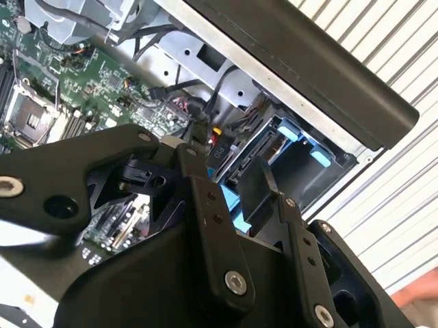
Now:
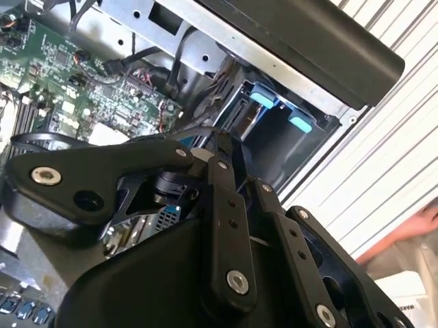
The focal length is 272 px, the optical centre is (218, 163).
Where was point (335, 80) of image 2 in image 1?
[355, 122]
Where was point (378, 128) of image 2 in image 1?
[397, 176]
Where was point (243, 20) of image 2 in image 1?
[279, 65]
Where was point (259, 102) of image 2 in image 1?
[285, 135]
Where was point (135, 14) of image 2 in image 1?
[186, 51]
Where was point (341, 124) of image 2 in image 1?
[358, 162]
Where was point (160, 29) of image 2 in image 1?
[205, 65]
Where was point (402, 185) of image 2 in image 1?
[421, 236]
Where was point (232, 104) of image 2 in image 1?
[260, 134]
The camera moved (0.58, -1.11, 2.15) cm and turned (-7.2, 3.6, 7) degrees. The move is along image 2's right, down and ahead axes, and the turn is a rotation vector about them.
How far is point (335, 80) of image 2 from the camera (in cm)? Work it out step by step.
In image 1: (355, 122)
Lens distortion: small
Without the rotation = (355, 122) rotated by (7.2, -3.6, -7) degrees = (330, 72)
Parallax in y = 72 − 80 = -8 px, too small to triangulate
Depth ≈ 15.7 cm
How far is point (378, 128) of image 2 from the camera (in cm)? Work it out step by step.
In image 1: (397, 176)
Lens distortion: small
Without the rotation = (397, 176) rotated by (7.2, -3.6, -7) degrees = (373, 122)
Parallax in y = 122 − 128 = -6 px, too small to triangulate
Depth ≈ 34.9 cm
